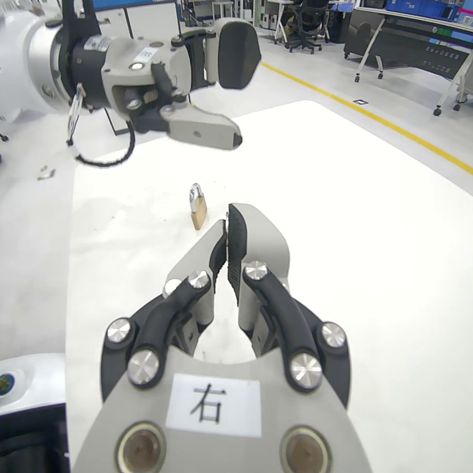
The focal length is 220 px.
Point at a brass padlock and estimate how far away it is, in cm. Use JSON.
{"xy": [195, 198], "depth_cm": 31.4}
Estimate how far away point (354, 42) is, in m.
3.07
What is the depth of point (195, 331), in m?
0.08
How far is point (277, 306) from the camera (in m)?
0.07
